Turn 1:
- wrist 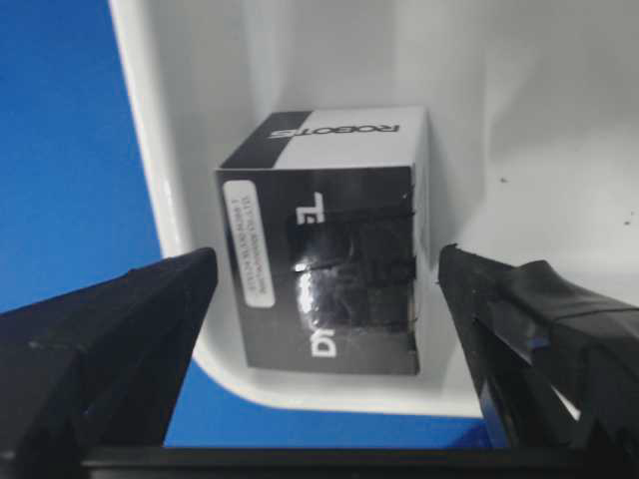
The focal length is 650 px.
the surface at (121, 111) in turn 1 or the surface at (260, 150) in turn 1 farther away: the surface at (121, 111) in turn 1
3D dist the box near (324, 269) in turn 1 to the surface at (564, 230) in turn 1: 8.4 cm
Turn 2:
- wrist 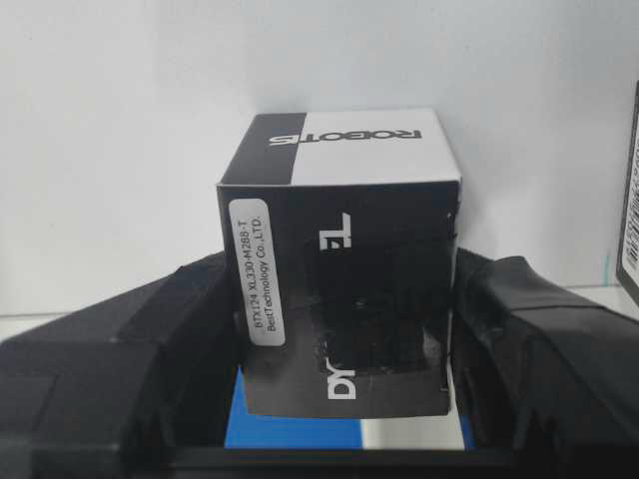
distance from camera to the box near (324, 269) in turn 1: 15.4 cm
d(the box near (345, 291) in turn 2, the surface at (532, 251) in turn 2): 7.0 cm
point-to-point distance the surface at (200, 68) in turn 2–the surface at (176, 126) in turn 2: 1.7 cm
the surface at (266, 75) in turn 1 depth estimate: 19.1 cm
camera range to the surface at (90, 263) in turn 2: 19.4 cm
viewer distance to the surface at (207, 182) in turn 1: 18.9 cm
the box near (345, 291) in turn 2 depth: 14.4 cm
